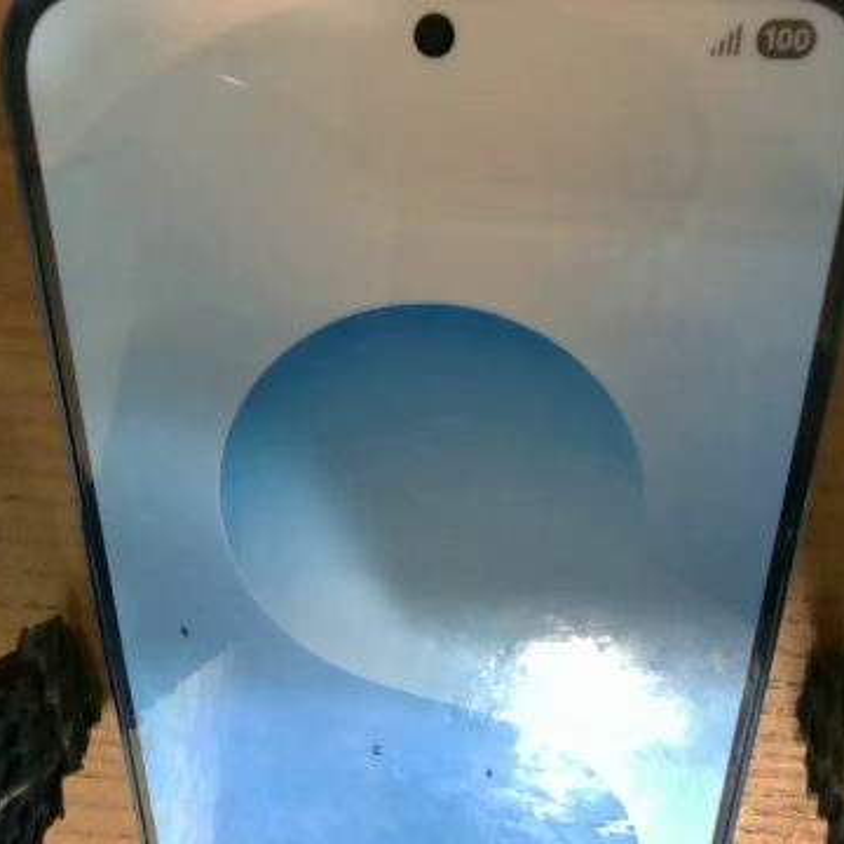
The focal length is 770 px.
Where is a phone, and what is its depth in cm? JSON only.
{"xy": [448, 233], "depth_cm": 6.7}
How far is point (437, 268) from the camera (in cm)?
6.8
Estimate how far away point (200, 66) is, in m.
0.06
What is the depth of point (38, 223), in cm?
6.9
